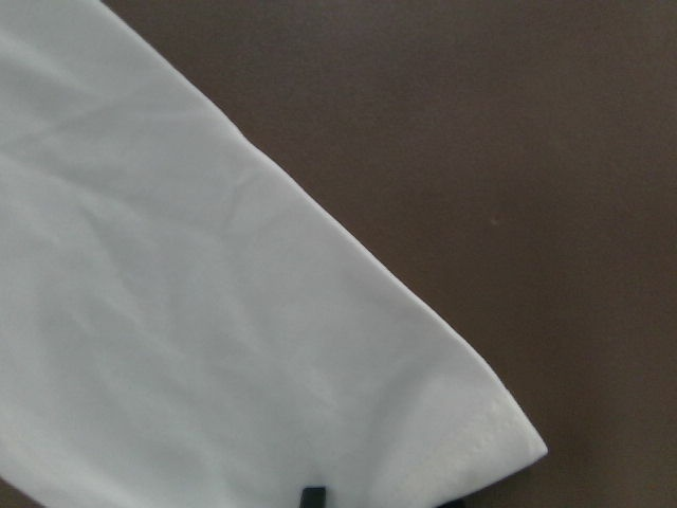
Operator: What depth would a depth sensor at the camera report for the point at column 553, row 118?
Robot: Around 14.9 cm.
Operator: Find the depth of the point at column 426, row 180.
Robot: 14.9 cm from the camera.
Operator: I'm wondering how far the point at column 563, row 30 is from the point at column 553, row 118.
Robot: Straight line: 2.7 cm.
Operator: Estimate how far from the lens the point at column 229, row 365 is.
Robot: Roughly 14.7 cm from the viewpoint.
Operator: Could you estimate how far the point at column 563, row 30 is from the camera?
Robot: 15.0 cm, roughly.
